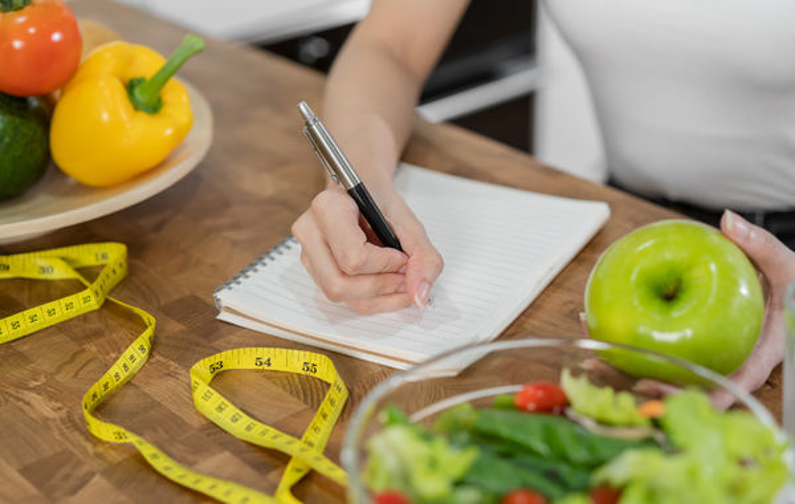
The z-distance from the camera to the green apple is 46.6 cm.
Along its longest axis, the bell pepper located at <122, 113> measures 11.0 cm.
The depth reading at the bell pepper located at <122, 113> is 61.9 cm.
